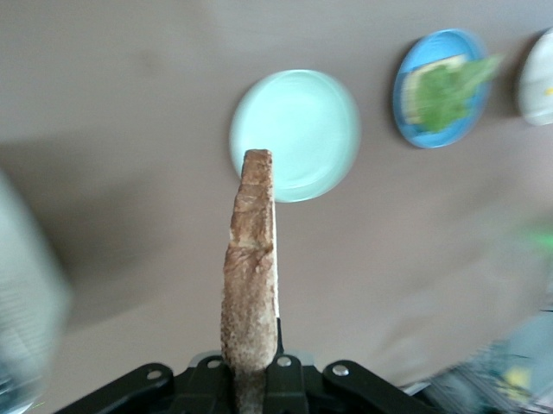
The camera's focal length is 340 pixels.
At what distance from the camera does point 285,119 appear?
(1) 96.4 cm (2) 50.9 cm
2
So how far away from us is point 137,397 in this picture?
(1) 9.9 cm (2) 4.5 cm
1
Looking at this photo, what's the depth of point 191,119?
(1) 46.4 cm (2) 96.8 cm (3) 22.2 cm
1
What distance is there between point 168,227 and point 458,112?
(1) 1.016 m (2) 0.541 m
2
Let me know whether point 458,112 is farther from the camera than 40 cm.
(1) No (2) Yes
2
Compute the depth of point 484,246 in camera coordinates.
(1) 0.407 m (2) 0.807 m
2
